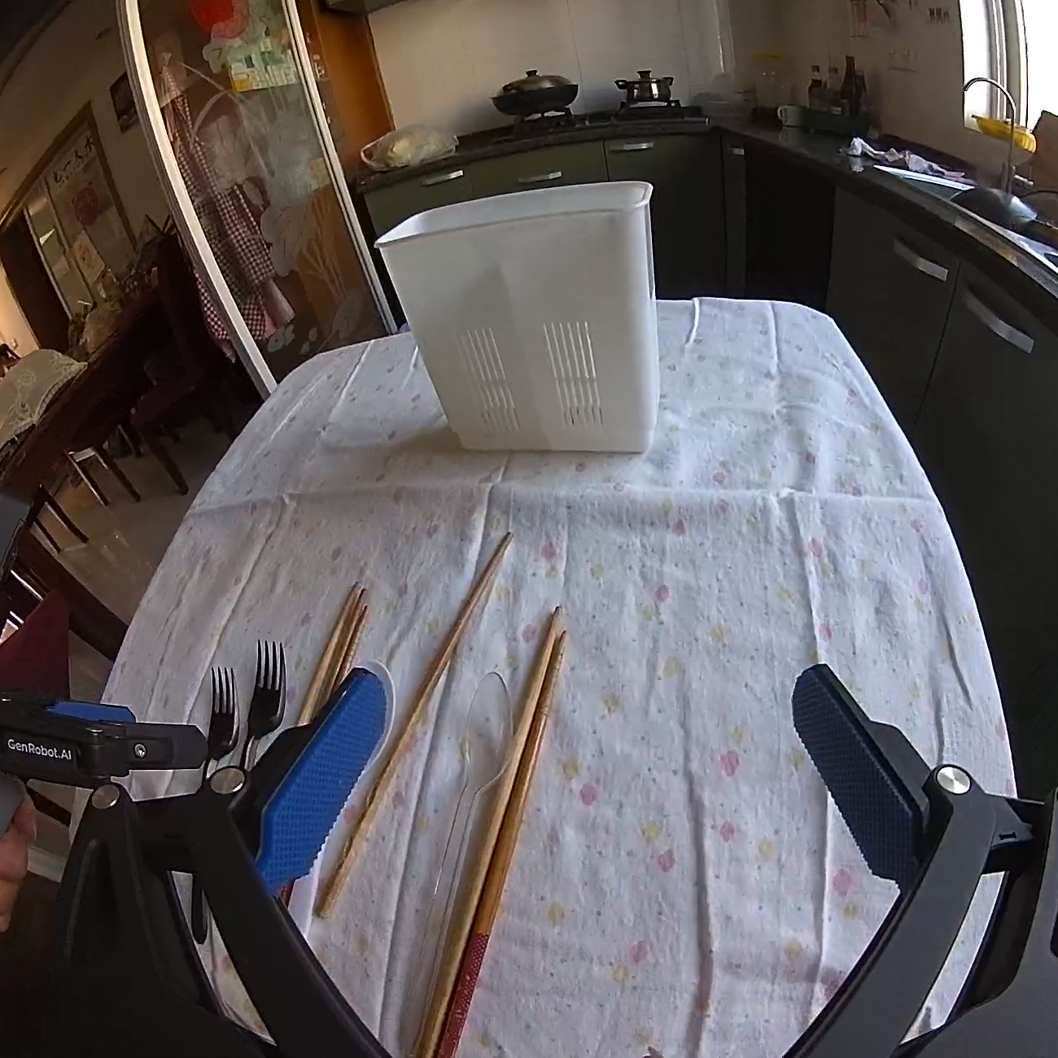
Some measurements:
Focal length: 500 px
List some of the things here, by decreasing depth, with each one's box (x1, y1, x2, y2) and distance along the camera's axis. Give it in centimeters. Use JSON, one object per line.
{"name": "plastic bag", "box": [361, 125, 458, 171], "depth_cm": 131.4}
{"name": "wooden chopstick", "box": [317, 532, 513, 917], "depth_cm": 25.9}
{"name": "white plastic container", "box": [376, 181, 659, 452], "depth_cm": 24.4}
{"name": "wooden chopstick", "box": [297, 584, 365, 726], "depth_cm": 23.3}
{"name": "black fork", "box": [243, 641, 286, 768], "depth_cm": 22.7}
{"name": "black fork", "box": [190, 667, 239, 943], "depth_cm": 21.9}
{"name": "clear plastic spoon", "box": [404, 672, 512, 1026], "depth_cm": 20.9}

